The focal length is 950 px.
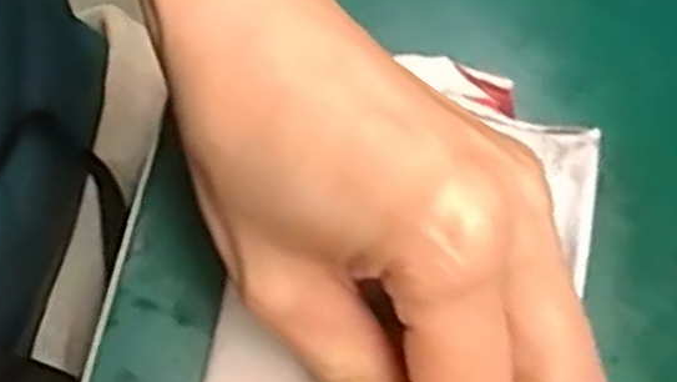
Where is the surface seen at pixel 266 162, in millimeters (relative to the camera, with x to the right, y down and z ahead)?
(-14, -6, 188)

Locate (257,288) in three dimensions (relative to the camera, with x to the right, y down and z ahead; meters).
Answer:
(-0.017, 0.020, 0.198)

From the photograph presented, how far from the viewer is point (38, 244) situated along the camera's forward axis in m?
0.37

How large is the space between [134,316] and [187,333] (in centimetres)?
1.4

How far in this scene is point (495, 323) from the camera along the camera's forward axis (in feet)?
0.59

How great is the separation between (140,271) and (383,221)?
8.1 cm

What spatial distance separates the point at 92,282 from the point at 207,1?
225mm

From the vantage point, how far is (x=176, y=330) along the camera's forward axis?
0.756 ft

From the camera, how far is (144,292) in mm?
232

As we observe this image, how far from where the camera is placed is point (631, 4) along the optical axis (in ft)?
1.23

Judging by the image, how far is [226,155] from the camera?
7.57 inches

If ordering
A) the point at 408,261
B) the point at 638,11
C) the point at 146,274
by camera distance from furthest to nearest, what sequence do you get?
the point at 638,11 → the point at 146,274 → the point at 408,261

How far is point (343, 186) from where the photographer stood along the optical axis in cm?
18.2

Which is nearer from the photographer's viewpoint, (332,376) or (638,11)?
(332,376)

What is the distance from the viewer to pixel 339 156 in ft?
0.60

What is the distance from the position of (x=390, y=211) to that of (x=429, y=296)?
0.056 feet

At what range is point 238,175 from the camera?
0.19 metres

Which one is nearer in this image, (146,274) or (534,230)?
(534,230)

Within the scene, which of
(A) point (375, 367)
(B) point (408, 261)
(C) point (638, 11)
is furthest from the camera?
(C) point (638, 11)

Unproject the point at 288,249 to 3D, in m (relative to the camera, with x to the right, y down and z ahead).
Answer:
(-0.010, 0.011, 0.193)

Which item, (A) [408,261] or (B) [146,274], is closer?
(A) [408,261]

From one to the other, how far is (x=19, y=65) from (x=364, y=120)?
0.17 m
